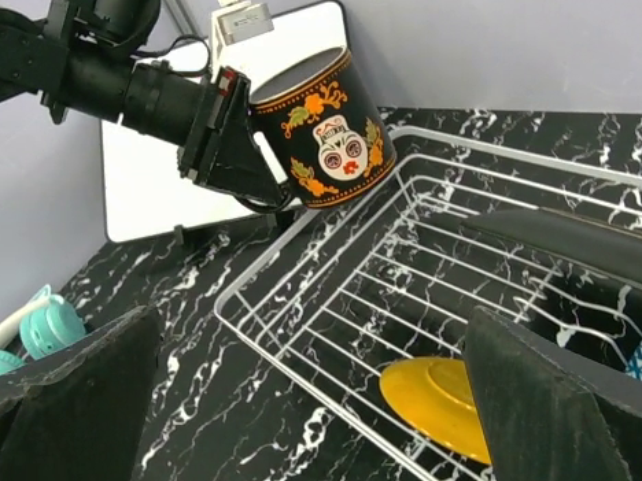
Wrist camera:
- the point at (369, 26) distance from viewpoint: 31.1in
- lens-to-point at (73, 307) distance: 31.5in
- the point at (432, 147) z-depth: 30.4in
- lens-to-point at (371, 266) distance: 25.4in
